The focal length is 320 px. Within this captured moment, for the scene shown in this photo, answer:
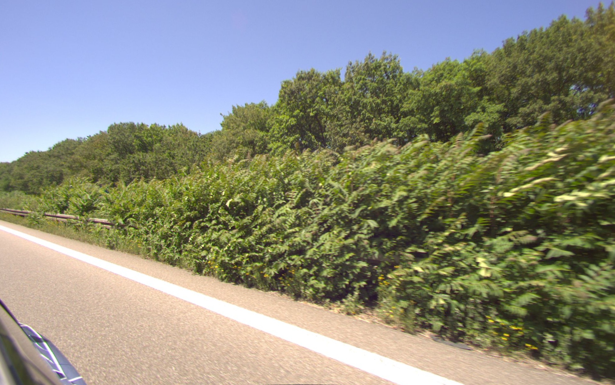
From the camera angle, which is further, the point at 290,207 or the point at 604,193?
the point at 290,207

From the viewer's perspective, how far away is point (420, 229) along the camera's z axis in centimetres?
398

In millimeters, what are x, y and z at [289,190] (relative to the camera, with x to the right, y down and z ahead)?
(-256, -14, 6328)

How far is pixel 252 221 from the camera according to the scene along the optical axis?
5945 millimetres

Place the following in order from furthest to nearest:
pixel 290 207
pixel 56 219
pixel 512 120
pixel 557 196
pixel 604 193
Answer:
pixel 512 120 > pixel 56 219 > pixel 290 207 > pixel 557 196 > pixel 604 193

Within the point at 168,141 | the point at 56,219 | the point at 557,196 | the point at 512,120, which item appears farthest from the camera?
the point at 168,141

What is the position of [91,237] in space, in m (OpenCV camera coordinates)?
(-6.98, 1.49, 10.56)

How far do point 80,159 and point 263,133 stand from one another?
58.0 metres

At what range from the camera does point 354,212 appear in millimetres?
4752

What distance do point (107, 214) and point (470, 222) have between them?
37.5 ft

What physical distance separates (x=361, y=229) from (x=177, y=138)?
78.0 m

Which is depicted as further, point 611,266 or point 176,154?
point 176,154

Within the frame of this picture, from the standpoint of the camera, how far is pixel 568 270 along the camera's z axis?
273 cm

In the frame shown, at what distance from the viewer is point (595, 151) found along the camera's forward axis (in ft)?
11.6

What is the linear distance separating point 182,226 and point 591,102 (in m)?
32.4

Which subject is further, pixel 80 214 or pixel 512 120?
pixel 512 120

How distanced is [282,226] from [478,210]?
9.77ft

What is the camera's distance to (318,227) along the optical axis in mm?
5497

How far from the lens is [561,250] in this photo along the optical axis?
2995 millimetres

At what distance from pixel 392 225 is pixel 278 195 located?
280 centimetres

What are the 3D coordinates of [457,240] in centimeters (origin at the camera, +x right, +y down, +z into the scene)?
(171, 53, 353)

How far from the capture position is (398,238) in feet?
13.5

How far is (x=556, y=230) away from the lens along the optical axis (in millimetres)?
3395
